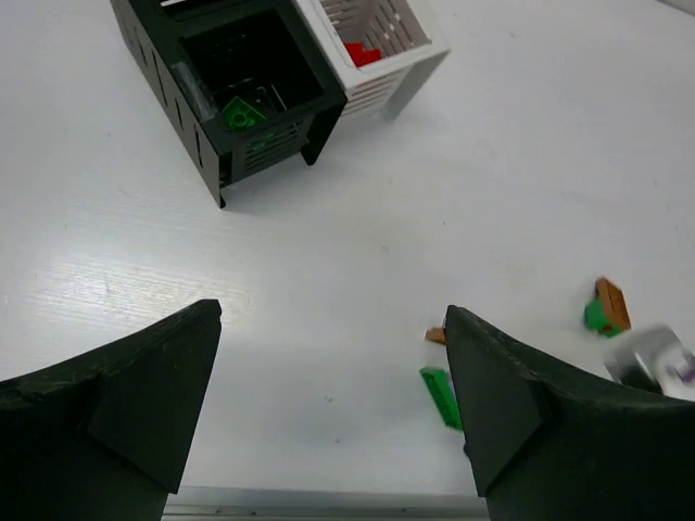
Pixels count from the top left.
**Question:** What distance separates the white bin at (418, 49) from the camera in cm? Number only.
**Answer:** 34.1

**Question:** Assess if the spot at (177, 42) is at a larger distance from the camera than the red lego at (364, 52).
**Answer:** no

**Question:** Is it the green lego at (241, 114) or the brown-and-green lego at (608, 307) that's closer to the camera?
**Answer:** green lego

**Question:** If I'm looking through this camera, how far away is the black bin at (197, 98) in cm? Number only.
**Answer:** 28.4

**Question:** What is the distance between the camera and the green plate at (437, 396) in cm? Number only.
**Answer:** 42.0

